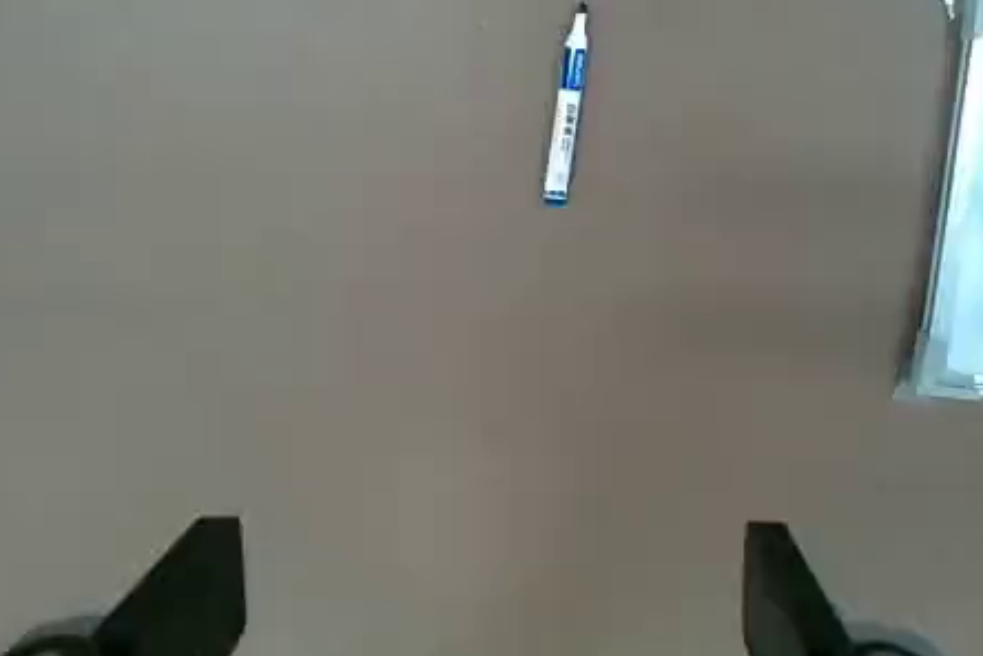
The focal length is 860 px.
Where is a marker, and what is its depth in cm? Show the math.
Location: (567, 134)
Endpoints: (554, 207), (582, 5)
Span in pixels = √((582 - 554)² + (207 - 5)²) = 204 px
Actual span ≈ 13.8 cm
Distance = focal length × actual span / span in pixels = 860 × 13.8 / 204 = 58.2 cm
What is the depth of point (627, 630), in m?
0.675
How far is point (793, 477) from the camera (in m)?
0.645
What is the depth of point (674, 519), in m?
0.655
